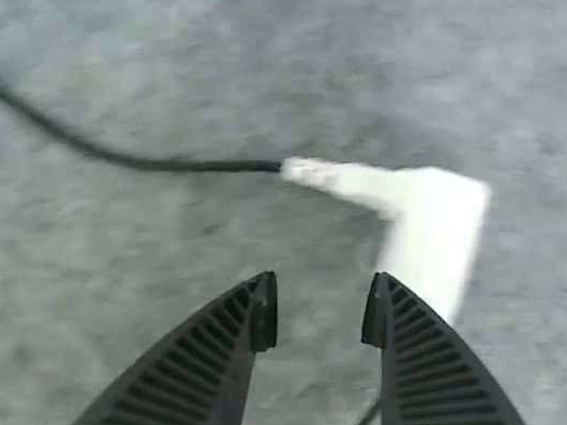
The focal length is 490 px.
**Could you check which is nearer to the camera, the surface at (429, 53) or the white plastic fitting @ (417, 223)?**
the white plastic fitting @ (417, 223)

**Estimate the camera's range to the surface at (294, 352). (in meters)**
Around 0.156 meters.

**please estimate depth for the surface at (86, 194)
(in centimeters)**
15.6 centimeters from the camera.

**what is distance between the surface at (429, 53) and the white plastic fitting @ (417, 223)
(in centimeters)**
~6.7 centimeters

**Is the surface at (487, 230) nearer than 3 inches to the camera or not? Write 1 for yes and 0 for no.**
0

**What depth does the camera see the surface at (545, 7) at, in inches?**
About 6.9 inches.

